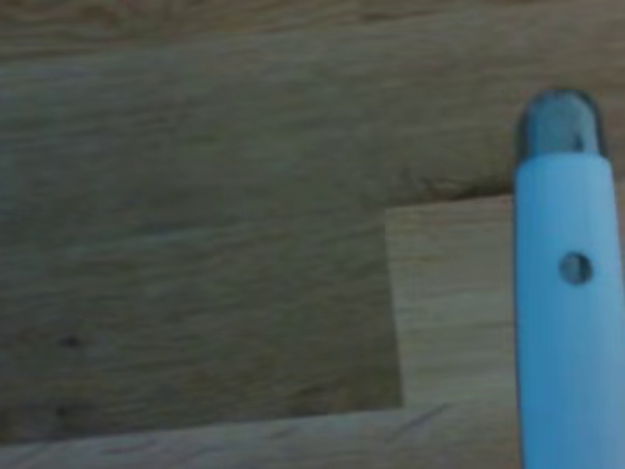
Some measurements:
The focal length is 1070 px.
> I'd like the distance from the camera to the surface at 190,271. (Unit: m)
Looks like 0.274 m.
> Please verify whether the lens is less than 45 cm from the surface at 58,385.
Yes
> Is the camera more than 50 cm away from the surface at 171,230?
No
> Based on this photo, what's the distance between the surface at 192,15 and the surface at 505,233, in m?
It's about 0.101 m.
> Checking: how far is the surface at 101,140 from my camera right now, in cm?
Approximately 28.4 cm.
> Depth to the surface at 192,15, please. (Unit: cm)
Depth: 29.0 cm.
